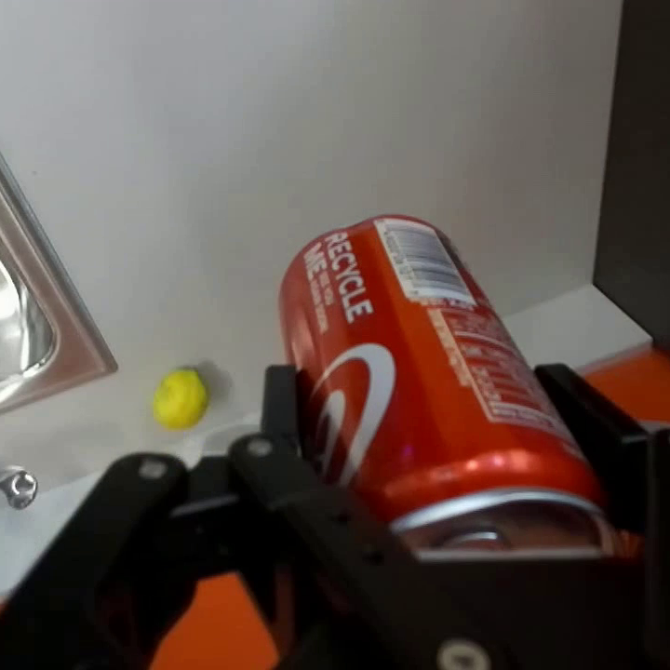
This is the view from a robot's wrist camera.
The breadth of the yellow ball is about 54 mm.
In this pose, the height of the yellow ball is 41 mm.
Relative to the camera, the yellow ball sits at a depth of 668 mm.
